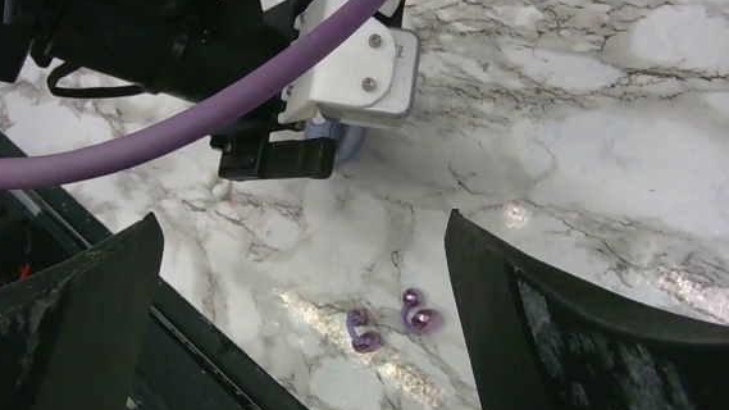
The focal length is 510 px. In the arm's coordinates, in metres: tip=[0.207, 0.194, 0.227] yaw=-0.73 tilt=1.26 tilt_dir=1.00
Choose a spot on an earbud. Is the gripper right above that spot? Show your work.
Earbud: pixel (368, 341)
Where the gripper would land: (458, 290)
Offset right in the image: about -0.060 m
Offset up in the image: about -0.031 m
Image right, in the arm's axes = (cos(yaw), sin(yaw)) = (cos(-0.73), sin(-0.73)) = (0.745, -0.667)
Image up, in the arm's axes = (-sin(yaw), cos(yaw)) = (0.667, 0.745)
Move = offset right * image right + offset up * image up = -0.060 * (0.745, -0.667) + (-0.031) * (0.667, 0.745) = (-0.065, 0.017) m
Target = tip + move = (0.207, 0.194) + (-0.065, 0.017) = (0.142, 0.211) m
Length of the move = sqrt((-0.065)^2 + 0.017^2) = 0.067 m
Lined up (within 0.02 m)? 0.067 >= 0.02, so no
